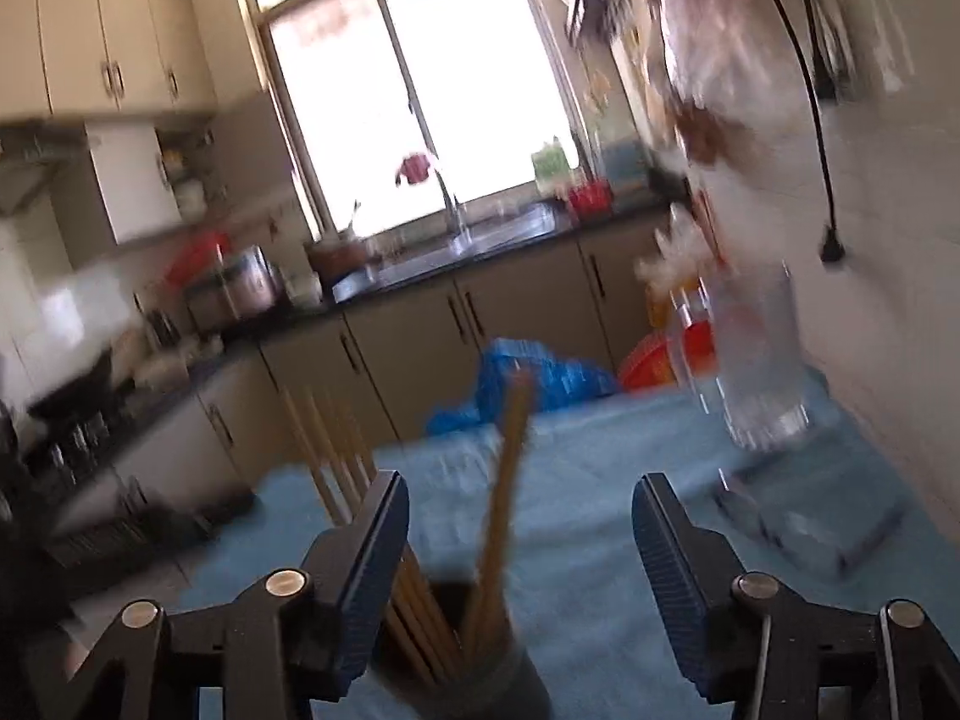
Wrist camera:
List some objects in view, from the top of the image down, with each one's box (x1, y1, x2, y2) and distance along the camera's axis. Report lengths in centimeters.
hanging plastic bag: [635, 203, 716, 303]; 114.2 cm
metal kitchen sink: [346, 204, 558, 293]; 165.1 cm
black power plug: [819, 226, 847, 267]; 55.5 cm
silver rice cooker: [183, 246, 286, 335]; 154.9 cm
clear plastic pitcher: [668, 263, 809, 451]; 41.9 cm
blue plastic bag: [426, 340, 619, 436]; 82.2 cm
wooden chopstick: [461, 369, 536, 661]; 22.6 cm

